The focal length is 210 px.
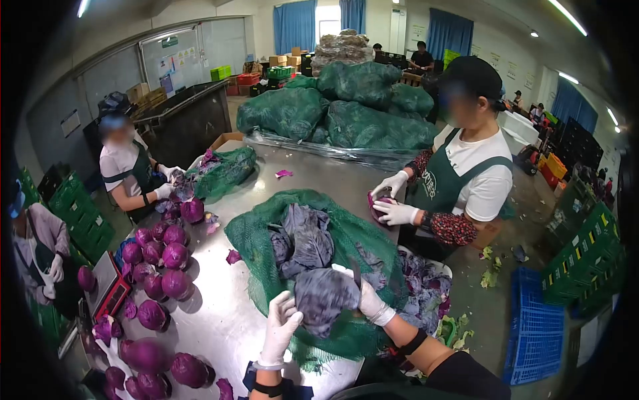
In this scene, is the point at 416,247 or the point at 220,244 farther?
the point at 416,247

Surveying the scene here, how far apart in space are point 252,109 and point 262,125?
13.9 cm

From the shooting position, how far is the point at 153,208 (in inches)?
34.09

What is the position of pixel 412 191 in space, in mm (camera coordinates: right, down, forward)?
(471, -30, 996)

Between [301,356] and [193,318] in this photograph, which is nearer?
[301,356]

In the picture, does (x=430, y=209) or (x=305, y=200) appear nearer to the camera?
(x=430, y=209)

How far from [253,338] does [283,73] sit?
566.9cm

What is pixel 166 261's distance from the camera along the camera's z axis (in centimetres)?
57.1

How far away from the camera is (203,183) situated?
91.9 centimetres

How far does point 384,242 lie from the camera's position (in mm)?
752

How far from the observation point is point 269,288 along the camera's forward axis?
53.5 cm

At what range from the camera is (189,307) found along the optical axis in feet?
1.772

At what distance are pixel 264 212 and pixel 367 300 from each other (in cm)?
46.2

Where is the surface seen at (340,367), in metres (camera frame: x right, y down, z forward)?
(0.053, 0.491, 0.438)

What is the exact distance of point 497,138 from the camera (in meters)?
0.470

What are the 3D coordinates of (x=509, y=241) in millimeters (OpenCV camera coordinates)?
(2088, 495, 1514)

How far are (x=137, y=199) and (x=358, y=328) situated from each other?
1.165m

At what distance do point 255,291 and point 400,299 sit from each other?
20.70 inches

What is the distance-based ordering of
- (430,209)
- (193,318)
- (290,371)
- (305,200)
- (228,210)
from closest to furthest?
(290,371), (193,318), (430,209), (305,200), (228,210)

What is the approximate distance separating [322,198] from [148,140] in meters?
2.084

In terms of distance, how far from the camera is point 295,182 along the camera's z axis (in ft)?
3.616

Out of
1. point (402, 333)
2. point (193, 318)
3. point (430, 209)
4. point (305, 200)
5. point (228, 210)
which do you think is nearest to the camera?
point (402, 333)

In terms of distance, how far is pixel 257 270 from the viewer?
1.845 feet
